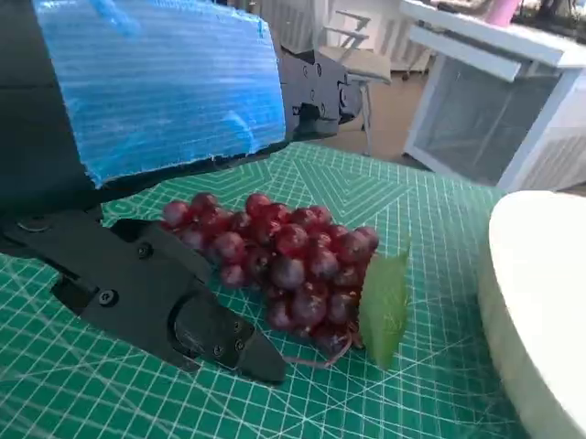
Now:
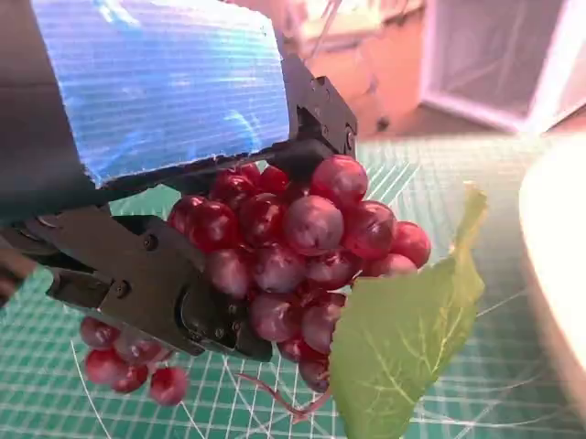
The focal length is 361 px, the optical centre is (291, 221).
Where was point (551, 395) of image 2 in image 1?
[478, 370]
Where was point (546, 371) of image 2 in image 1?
[477, 355]
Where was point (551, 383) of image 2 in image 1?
[479, 363]
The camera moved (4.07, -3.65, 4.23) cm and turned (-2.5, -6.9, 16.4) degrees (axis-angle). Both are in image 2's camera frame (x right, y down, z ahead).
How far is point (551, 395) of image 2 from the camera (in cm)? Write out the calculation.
Match in image 1: (478, 370)
Lens distortion: small
Corrected for the turn = (478, 370) rotated by (2.5, 6.9, -16.4) degrees = (569, 295)
Shift in y = 295 - 395 = -100 px
Pixels from centre = 295 - 221 = 74 px
Depth = (focal length × move down - pixels from centre × move ahead) / shift = (361 × (-3.65) - 74 × 4.23) / (-100) = (-1317.65 - 313.02) / (-100) = -1630.67 / (-100) = 16.3 cm
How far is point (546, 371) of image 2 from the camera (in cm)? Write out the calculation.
Match in image 1: (477, 355)
Lens distortion: small
Corrected for the turn = (477, 355) rotated by (2.5, 6.9, -16.4) degrees = (564, 280)
Shift in y = 280 - 371 = -91 px
Pixels from centre = 280 - 221 = 59 px
Depth = (focal length × move down - pixels from centre × move ahead) / shift = (361 × (-3.65) - 59 × 4.23) / (-91) = (-1317.65 - 249.57) / (-91) = -1567.22 / (-91) = 17.2 cm
